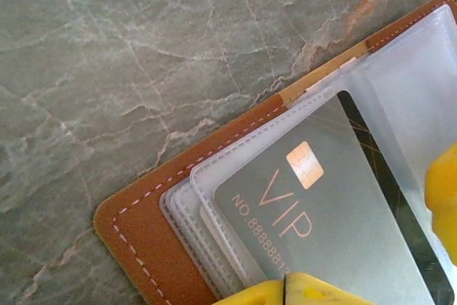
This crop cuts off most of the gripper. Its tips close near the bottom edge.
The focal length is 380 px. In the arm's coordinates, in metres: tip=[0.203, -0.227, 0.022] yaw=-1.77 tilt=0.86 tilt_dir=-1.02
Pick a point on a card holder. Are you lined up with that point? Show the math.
Card holder: pixel (144, 236)
Where the gripper would land if lowered vertically: (257, 285)
Offset right in the image ≈ -0.032 m
Offset up in the image ≈ 0.016 m
Image right, in the arm's axes = (cos(yaw), sin(yaw)) = (cos(-1.77), sin(-1.77)) = (-0.198, -0.980)
Image up, in the arm's axes = (-sin(yaw), cos(yaw)) = (0.980, -0.198)
Move = offset right × image right + offset up × image up = -0.032 × (-0.198, -0.980) + 0.016 × (0.980, -0.198) = (0.022, 0.028) m
Target = tip + move = (0.203, -0.227) + (0.022, 0.028) = (0.225, -0.199) m
Length of the move = √(0.022² + 0.028²) = 0.036 m
Lined up (within 0.02 m)? 0.036 ≥ 0.02, so no
